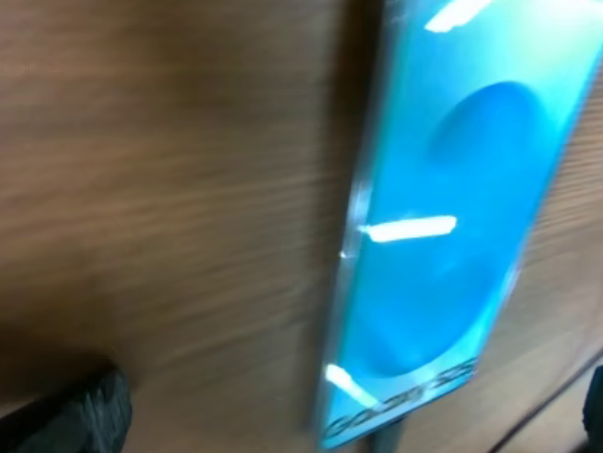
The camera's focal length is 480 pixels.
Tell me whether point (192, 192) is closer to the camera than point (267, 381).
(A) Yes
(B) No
A
